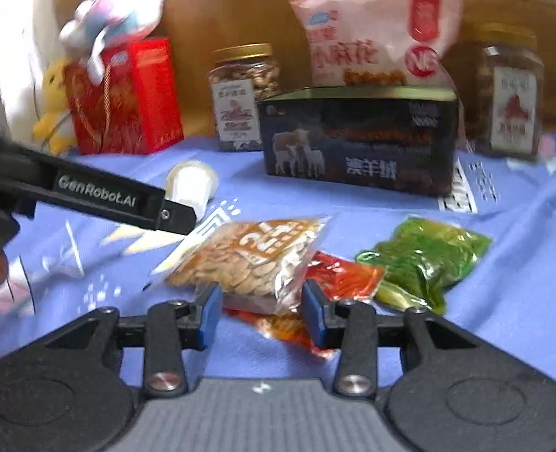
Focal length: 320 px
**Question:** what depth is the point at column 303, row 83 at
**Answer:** approximately 46.1 centimeters

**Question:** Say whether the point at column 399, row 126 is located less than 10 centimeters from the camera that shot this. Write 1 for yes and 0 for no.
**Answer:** 0

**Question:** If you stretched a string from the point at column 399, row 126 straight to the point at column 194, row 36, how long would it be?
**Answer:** approximately 42.0 centimeters

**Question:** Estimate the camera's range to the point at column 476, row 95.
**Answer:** approximately 34.0 centimeters

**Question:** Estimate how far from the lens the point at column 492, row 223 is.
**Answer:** approximately 20.2 centimeters

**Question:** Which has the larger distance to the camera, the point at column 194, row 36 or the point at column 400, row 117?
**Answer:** the point at column 194, row 36

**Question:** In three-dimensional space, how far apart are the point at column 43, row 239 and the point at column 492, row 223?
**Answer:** approximately 40.1 centimeters

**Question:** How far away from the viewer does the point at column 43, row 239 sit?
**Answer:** approximately 26.1 centimeters

